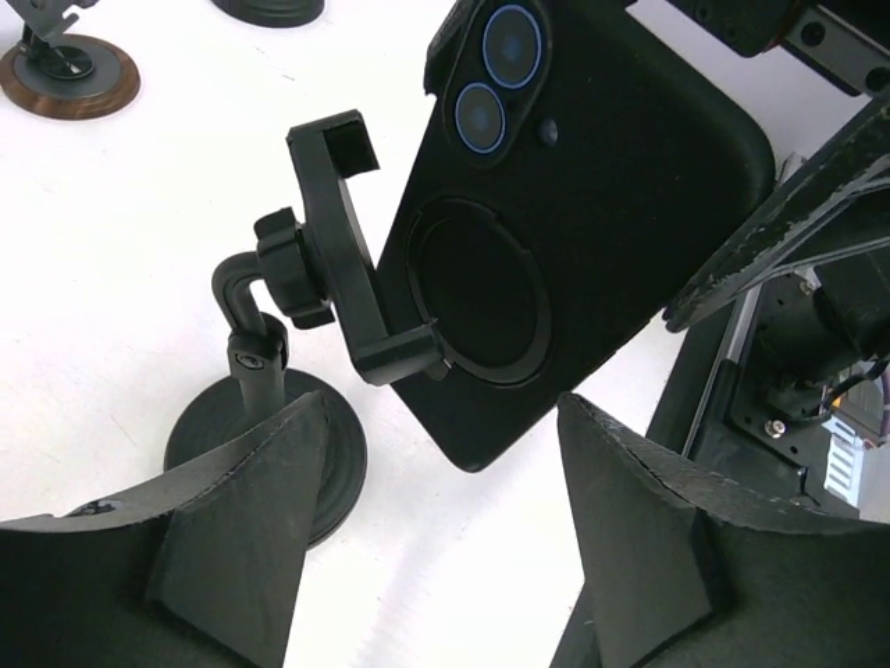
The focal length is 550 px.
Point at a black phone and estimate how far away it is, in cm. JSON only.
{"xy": [586, 167], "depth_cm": 11.6}
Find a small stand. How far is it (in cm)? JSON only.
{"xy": [66, 77], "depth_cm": 40.7}
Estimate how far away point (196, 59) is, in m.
0.468
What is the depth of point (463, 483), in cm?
34.4
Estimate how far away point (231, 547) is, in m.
0.085
